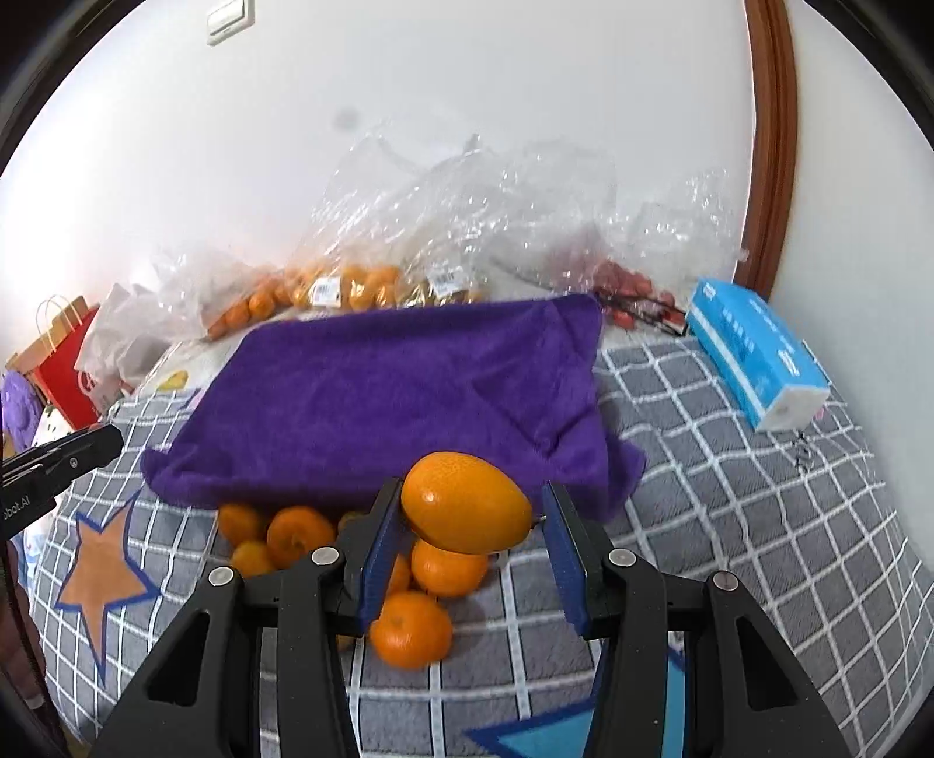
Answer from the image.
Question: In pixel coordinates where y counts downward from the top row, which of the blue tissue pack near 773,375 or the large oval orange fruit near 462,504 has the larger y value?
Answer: The large oval orange fruit

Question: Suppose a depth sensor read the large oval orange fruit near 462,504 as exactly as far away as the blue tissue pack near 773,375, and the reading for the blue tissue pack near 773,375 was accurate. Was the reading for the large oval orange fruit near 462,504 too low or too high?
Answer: Too high

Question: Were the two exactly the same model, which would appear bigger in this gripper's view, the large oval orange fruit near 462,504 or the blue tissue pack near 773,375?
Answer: The large oval orange fruit

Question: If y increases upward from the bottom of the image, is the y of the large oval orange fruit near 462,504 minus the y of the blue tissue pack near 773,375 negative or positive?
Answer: Negative

